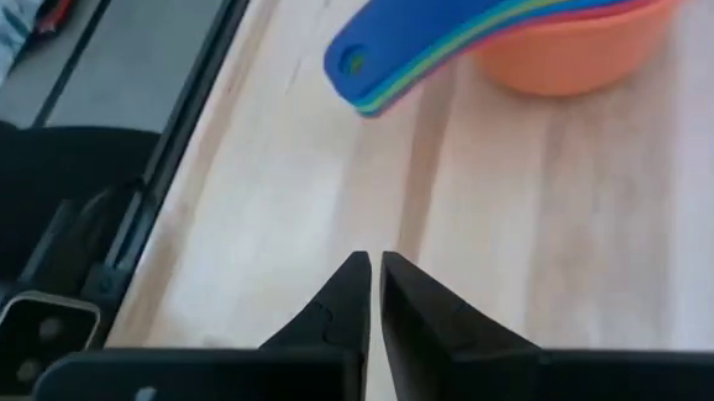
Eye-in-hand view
The orange cup located at (556,58) sideways from the fingers: how far? Use inches. right 2.6
Give the along-axis distance from the fingertip plane to the orange cup located at (556,58). Use inches. Digits only. 2.2
